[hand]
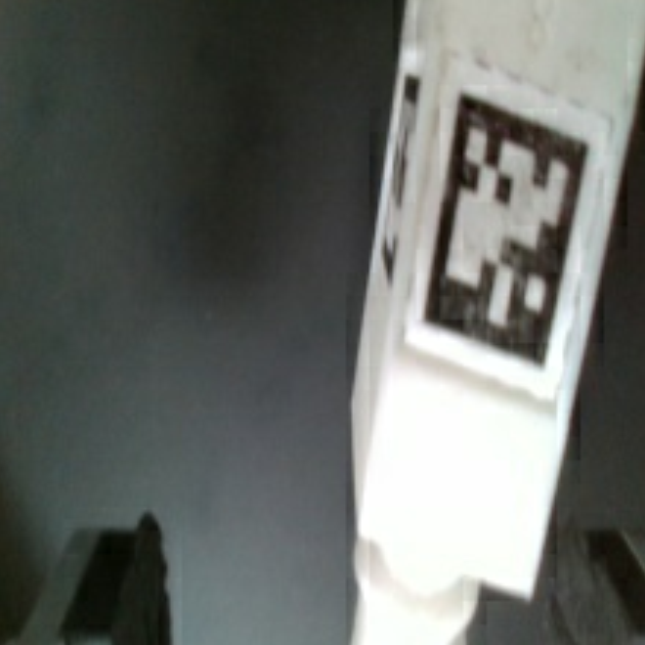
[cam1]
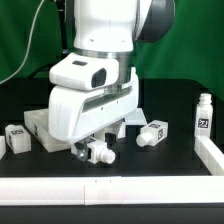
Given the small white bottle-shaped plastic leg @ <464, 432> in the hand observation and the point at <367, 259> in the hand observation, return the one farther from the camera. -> the point at <367, 259> in the hand observation
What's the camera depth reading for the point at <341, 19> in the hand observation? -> around 9.4cm
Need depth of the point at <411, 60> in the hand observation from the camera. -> around 8.6cm
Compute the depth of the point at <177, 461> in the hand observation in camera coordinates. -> around 11.1cm
